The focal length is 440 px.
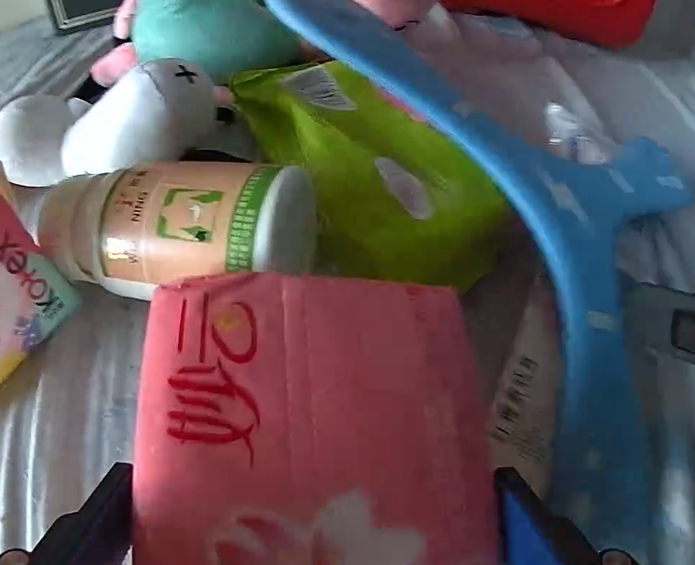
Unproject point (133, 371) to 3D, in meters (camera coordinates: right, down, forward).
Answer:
(-0.081, 0.032, 0.151)

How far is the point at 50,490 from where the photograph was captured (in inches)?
4.76

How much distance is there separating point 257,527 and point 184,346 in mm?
45

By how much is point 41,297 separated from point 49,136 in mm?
89

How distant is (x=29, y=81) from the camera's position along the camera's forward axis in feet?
0.922

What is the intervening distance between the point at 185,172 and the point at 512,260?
142 millimetres

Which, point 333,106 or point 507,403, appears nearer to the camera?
point 507,403

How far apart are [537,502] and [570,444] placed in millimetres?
56

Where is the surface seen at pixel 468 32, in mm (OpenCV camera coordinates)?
(112, -228, 345)

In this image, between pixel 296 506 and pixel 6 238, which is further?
pixel 6 238

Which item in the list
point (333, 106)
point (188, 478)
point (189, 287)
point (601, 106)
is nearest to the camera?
point (188, 478)

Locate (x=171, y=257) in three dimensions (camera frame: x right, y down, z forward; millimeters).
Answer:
(-53, -8, 127)

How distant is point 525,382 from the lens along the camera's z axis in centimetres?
15.0

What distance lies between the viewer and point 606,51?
1.293 ft

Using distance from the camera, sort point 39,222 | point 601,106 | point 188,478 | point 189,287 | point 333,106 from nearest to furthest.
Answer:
point 188,478 → point 189,287 → point 39,222 → point 333,106 → point 601,106

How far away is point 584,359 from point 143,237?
152mm

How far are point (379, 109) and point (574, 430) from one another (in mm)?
157

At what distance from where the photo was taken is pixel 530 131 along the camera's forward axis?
0.849ft

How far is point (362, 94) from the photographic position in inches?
7.97

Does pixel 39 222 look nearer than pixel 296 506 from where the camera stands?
No

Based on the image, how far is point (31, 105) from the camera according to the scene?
175mm

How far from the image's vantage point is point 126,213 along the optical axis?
0.432 ft

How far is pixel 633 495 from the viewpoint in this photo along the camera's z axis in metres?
0.127
